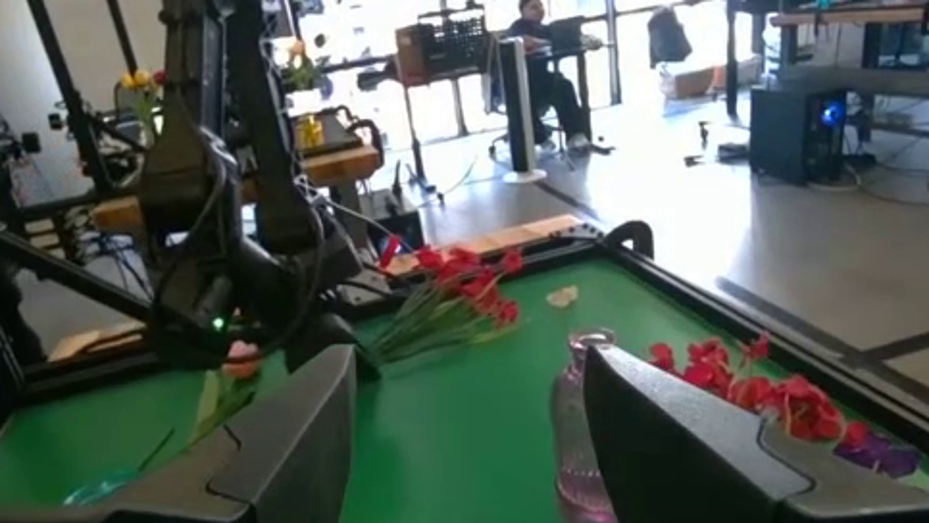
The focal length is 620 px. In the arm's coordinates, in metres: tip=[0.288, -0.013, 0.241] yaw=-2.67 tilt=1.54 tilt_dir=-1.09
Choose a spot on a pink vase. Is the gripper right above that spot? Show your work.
Pink vase: at (585, 504)
Going straight down, the gripper lands: below the picture
Gap right in the picture ≈ 0.053 m
Gap up in the picture ≈ 0.202 m
Picture right, in the arm's axes = (cos(yaw), sin(yaw)) = (cos(-2.67), sin(-2.67)) = (-0.891, -0.454)
Picture up, in the arm's axes = (-sin(yaw), cos(yaw)) = (0.454, -0.891)
Move = gap right × picture right + gap up × picture up = 0.053 × (-0.891, -0.454) + 0.202 × (0.454, -0.891) = (0.044, -0.204) m
Goal = tip + move = (0.288, -0.013) + (0.044, -0.204) = (0.332, -0.217) m
Length of the move = √(0.044² + (-0.204)²) = 0.209 m
Lined up (within 0.02 m)? 0.209 ≥ 0.02, so no
